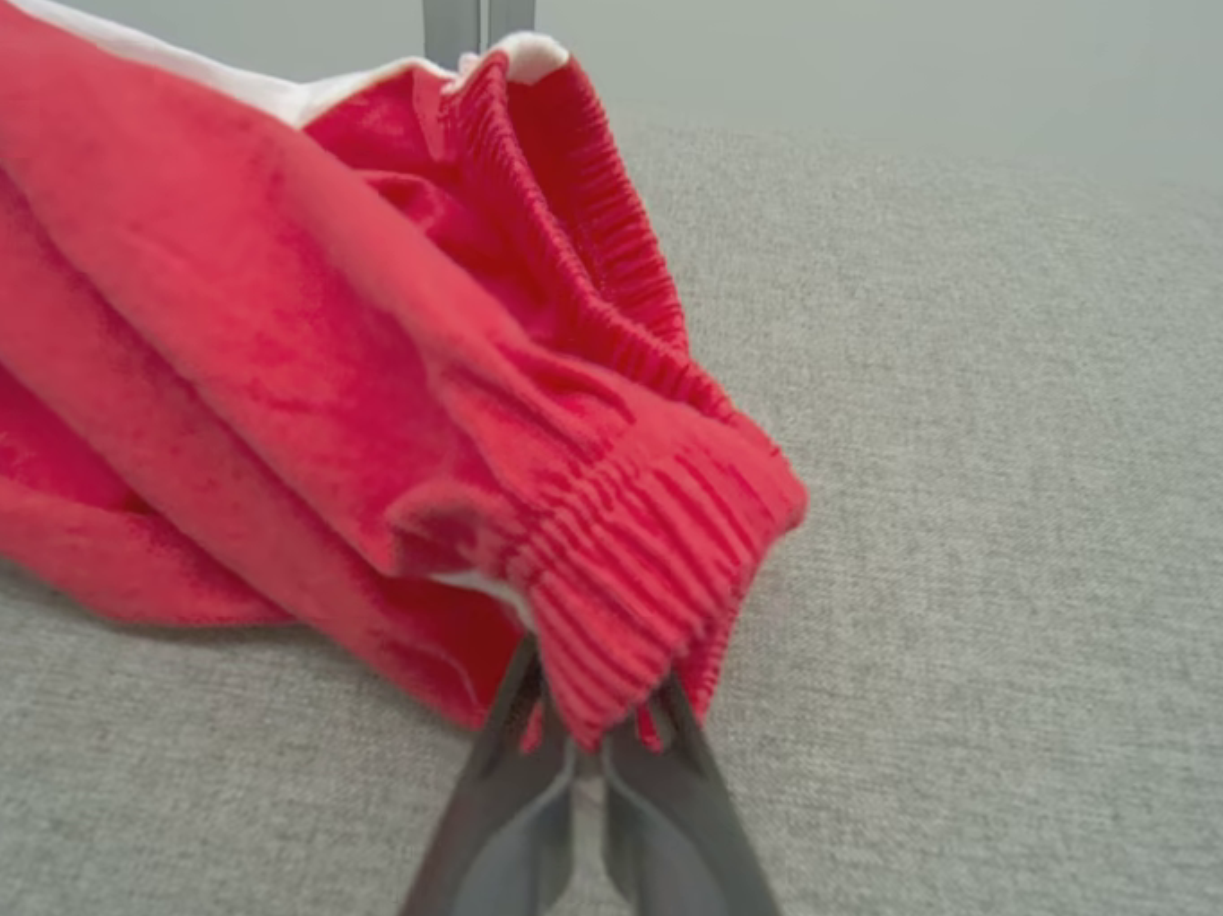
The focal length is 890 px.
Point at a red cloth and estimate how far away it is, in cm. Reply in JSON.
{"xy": [264, 364], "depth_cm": 11.5}
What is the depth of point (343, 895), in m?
0.120
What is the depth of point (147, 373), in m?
0.128
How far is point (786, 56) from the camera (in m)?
0.568
